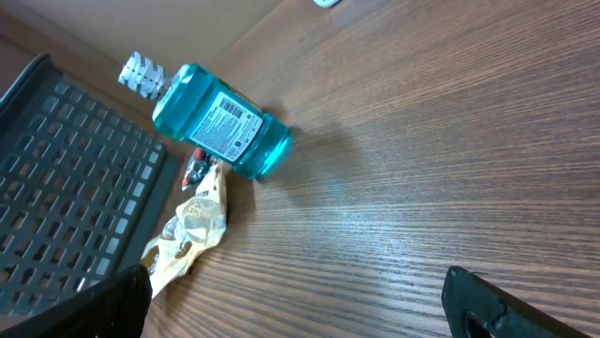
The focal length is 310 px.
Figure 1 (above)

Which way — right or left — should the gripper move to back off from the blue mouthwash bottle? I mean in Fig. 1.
Right.
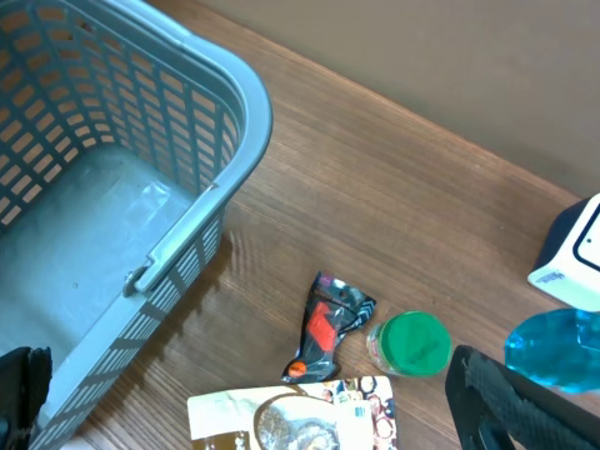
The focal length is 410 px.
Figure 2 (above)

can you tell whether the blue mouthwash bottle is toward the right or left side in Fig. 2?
Right.
